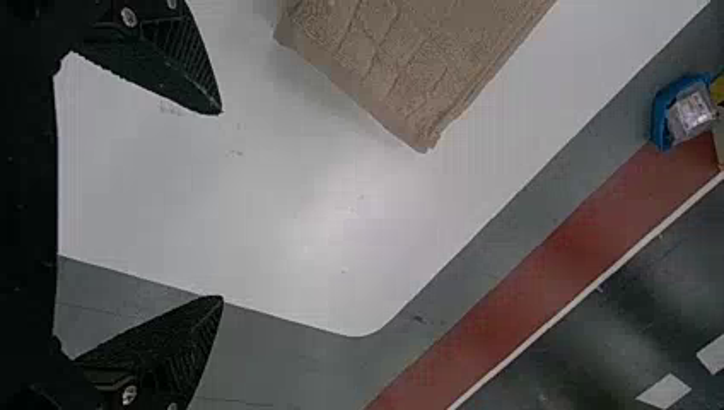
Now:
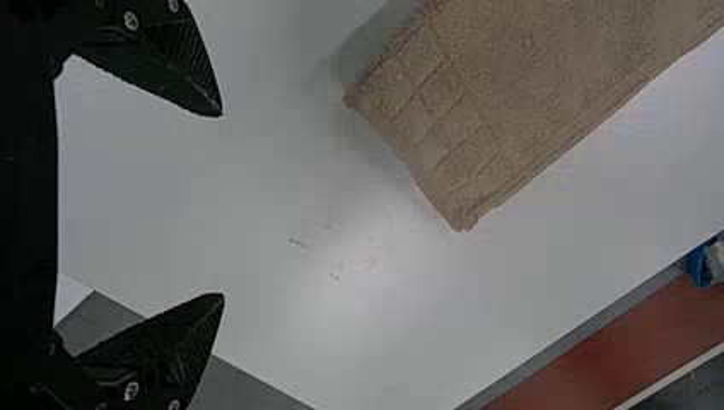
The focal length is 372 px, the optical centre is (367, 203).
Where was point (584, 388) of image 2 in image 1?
[565, 270]
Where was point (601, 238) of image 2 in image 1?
[546, 61]
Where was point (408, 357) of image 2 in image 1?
[356, 240]
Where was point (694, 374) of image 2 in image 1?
[661, 236]
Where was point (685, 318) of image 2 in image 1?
[650, 187]
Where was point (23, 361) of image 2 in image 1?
on the gripper
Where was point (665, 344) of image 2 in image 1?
[633, 215]
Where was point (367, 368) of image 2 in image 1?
[313, 259]
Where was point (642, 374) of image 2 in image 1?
[615, 247]
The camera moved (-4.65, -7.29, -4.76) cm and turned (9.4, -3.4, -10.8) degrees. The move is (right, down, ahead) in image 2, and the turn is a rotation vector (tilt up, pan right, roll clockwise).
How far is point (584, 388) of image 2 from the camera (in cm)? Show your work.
Match in image 1: (565, 270)
Lens distortion: small
With the camera's turn undone = (565, 270) rotated by (-9.4, 3.4, 10.8) degrees = (582, 381)
Shift in y = 381 - 388 = -7 px, too small to triangulate
Estimated depth ≈ 213.2 cm
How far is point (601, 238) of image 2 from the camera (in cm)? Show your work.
Match in image 1: (546, 61)
Lens distortion: small
With the camera's turn undone = (546, 61) rotated by (-9.4, 3.4, 10.8) degrees = (584, 161)
Shift in y = 161 - 238 = -77 px
Pixels from centre = 161 - 203 = -42 px
Depth = (focal length * move down - pixels from centre * move ahead) / shift = (372 * (-7.29) - (-42) * (-4.76)) / (-77) = (-2711.88 - 199.92) / (-77) = -2911.8 / (-77) = 37.8 cm
